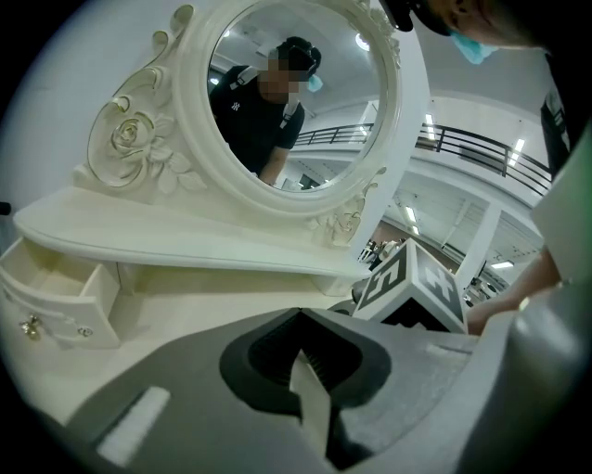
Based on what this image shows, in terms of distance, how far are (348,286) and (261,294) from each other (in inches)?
9.48

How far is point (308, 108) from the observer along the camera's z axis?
4229 mm

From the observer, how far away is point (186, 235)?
157 millimetres

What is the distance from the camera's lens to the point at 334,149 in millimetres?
3684

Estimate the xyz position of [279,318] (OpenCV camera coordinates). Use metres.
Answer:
(-0.011, 0.055, 0.087)

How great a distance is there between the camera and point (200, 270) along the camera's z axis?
0.739 ft

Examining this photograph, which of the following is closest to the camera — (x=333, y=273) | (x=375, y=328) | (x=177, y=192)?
(x=375, y=328)

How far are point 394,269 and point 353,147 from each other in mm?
4224

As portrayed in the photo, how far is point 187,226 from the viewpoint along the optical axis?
17.6 centimetres

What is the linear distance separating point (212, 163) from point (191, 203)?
7.5 cm

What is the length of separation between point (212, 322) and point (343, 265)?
0.306m

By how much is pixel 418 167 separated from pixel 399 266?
9.383 ft

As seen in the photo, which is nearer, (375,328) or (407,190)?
(375,328)

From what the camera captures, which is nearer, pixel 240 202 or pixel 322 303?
pixel 240 202

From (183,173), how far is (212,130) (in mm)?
79

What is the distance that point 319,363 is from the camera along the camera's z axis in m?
0.076

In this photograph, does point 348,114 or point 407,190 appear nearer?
point 407,190

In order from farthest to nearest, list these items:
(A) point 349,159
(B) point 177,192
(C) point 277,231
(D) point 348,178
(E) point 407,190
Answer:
(A) point 349,159
(E) point 407,190
(D) point 348,178
(C) point 277,231
(B) point 177,192

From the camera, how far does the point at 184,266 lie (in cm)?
12.4

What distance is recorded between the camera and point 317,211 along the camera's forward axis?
323 millimetres

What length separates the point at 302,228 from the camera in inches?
13.65

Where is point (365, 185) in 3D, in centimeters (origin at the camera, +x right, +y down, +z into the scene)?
(20.0, -15.2, 37.0)

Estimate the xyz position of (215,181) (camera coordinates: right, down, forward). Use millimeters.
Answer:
(-124, -87, 193)
